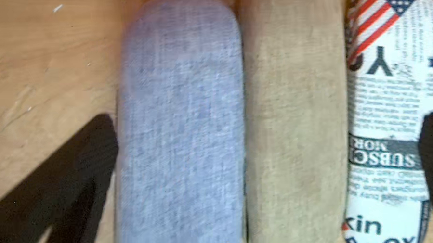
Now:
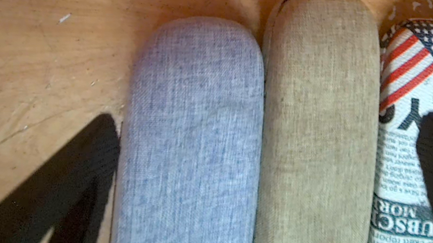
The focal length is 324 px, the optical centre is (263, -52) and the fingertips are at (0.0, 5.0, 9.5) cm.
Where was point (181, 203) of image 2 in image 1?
[175, 153]
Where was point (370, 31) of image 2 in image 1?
out of view
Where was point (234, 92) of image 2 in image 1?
[215, 53]
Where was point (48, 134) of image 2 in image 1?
[51, 113]
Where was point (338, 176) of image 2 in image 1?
[313, 119]
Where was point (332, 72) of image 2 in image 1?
[299, 29]
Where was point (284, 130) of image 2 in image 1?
[262, 82]
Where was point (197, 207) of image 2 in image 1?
[190, 158]
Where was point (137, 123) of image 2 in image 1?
[130, 85]
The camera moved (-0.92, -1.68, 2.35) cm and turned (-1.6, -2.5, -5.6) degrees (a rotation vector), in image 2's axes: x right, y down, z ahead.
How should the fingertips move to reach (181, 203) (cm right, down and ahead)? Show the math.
Match in image 1: (175, 153)
Lens distortion: small
Without the rotation = (175, 153) rotated by (1.6, 2.5, 5.6) degrees = (173, 130)
Shift in y = 130 - 203 = -73 px
Pixels from centre = 130 - (-52) = 182 px
Depth = (focal length · move down - pixels from centre · move ahead) / shift = (324 · (-1.68) - 182 · 2.35) / (-73) = (-544.32 - 427.7) / (-73) = -972.02 / (-73) = 13.3 cm
Right of the camera ≈ -3.4 cm
Down from the camera ≈ 9.8 cm
From the fingertips = (right, down, depth) - fingertips = (-3.4, 9.8, 13.3) - (0.0, 5.0, 9.5) = (-3.4, 4.8, 3.8) cm
Is that point where the fingertips would close? no
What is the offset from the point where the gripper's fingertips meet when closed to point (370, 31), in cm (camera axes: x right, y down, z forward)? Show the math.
Match in image 1: out of view, so can't triangulate
Estimated depth ≈ 16.8 cm
Right of the camera ≈ 5.5 cm
Down from the camera ≈ 4.0 cm
From the fingertips = (right, down, depth) - fingertips = (5.5, 4.0, 16.8) - (0.0, 5.0, 9.5) = (5.5, -1.0, 7.3) cm
Is that point where the fingertips would close? no
